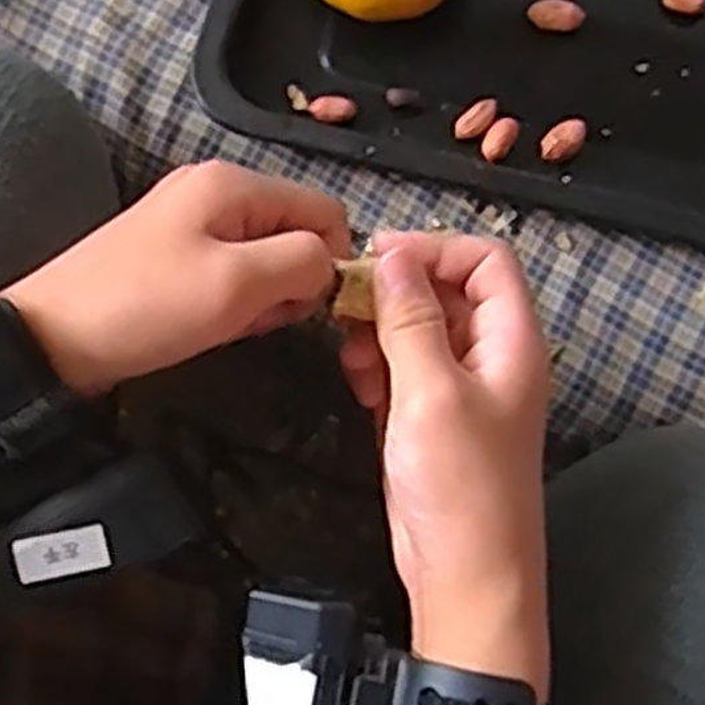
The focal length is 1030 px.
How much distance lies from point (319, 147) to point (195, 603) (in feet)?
0.548

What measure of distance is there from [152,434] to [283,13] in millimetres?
417

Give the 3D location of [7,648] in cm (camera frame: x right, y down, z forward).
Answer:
(-10.4, 9.0, 31.6)

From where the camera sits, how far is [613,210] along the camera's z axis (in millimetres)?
365

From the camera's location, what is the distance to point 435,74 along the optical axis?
0.398m

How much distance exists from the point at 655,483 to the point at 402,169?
5.58 inches

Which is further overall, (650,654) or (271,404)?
(271,404)

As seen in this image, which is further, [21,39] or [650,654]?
[21,39]

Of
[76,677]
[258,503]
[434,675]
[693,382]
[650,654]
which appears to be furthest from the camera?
[258,503]

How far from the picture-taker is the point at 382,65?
1.312 ft

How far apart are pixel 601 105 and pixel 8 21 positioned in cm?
22.9

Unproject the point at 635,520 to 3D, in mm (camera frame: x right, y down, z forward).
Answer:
(88, 52, 314)

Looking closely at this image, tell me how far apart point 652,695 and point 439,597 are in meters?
0.072

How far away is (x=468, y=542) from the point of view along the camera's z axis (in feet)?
0.863

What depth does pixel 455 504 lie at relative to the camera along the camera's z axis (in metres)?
0.263

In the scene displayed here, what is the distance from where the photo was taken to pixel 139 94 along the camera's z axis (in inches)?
15.41

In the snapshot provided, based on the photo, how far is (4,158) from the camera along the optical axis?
1.040ft

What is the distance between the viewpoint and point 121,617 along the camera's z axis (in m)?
0.340

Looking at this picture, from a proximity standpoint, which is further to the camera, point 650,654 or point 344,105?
point 344,105

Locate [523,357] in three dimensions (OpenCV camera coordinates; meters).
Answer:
(0.046, 0.001, 0.277)

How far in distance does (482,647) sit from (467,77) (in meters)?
0.227

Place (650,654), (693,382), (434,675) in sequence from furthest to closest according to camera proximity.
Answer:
(693,382) > (650,654) > (434,675)

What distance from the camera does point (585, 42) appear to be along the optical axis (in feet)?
1.300
